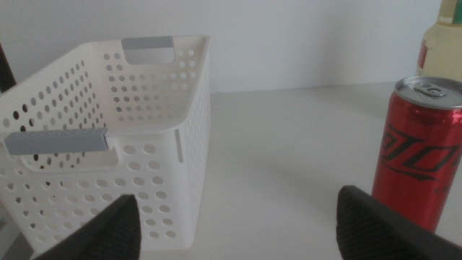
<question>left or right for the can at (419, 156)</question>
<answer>right</answer>
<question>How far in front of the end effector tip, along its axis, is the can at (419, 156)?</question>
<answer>0.095 meters</answer>
